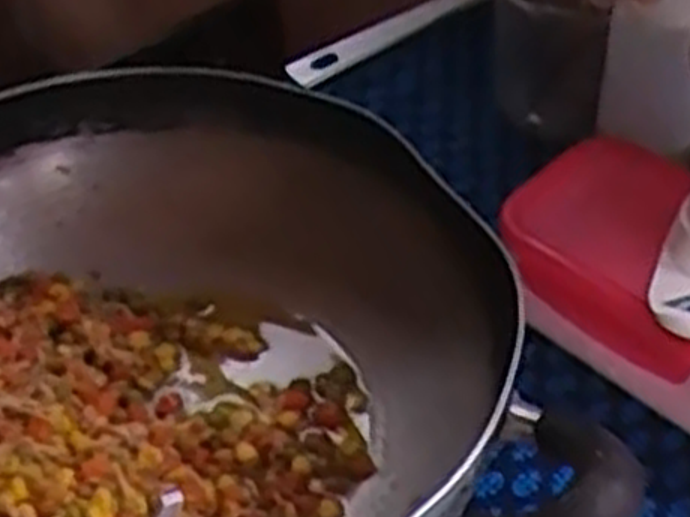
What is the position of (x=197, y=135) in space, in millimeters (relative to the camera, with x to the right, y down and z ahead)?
(-79, -66, 618)

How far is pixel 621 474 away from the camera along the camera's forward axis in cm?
40.5

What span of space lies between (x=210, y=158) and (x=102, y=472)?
0.193 m

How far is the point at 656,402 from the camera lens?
56.6cm

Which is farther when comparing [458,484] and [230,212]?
[230,212]

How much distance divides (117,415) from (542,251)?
21.2 cm

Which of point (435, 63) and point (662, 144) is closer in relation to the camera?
point (662, 144)

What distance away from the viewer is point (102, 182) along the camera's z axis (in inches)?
24.14

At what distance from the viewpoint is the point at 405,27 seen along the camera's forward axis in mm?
627

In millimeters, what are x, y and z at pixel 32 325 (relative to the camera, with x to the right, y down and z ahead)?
(-148, 32, 551)

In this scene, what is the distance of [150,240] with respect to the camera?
61.2 centimetres

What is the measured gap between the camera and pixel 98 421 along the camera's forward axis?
535 millimetres

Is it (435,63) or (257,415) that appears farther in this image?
(435,63)

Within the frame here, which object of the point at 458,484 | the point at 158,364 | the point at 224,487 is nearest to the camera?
the point at 458,484

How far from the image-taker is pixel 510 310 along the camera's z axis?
1.584 ft

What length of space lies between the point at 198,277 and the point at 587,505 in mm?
278

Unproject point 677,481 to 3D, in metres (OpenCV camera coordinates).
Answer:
(0.158, 0.106, 0.548)

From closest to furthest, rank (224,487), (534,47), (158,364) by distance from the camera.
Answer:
(224,487) → (158,364) → (534,47)

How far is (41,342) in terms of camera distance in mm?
543

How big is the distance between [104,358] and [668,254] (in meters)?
0.273

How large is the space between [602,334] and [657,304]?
0.097 ft

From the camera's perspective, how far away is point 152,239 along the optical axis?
0.612 metres

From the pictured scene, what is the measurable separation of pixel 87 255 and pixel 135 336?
61 mm
